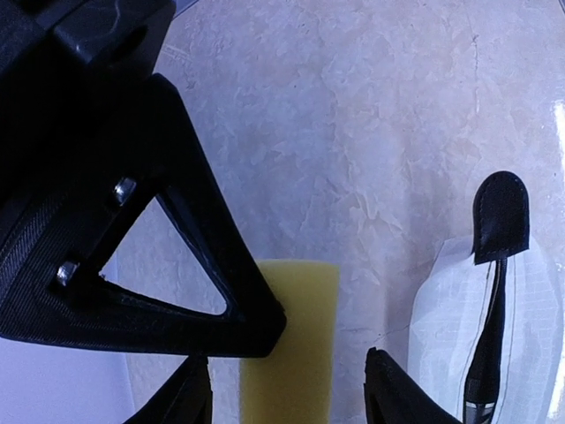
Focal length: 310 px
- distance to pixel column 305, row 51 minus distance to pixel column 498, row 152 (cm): 11
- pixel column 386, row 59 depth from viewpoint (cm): 25
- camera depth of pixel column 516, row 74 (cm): 18
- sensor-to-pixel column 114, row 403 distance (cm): 52
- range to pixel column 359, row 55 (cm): 27
